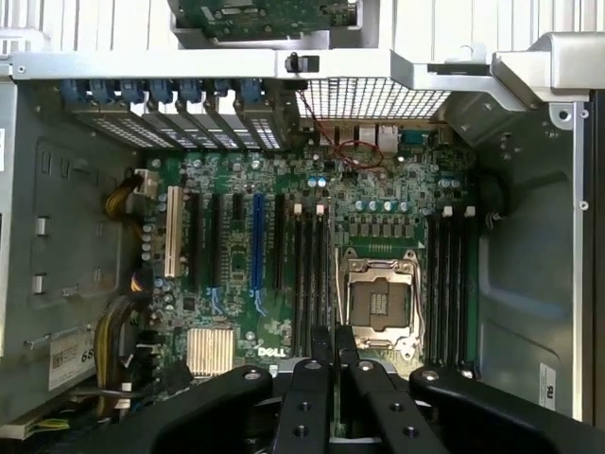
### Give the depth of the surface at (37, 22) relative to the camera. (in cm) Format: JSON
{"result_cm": 39.7}

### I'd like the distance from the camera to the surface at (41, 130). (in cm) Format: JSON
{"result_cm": 24.2}

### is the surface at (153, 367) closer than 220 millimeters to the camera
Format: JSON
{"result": false}

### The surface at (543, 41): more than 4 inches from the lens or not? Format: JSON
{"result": true}

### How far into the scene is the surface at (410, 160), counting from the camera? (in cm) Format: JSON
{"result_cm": 35.3}

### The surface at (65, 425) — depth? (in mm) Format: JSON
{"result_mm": 299}

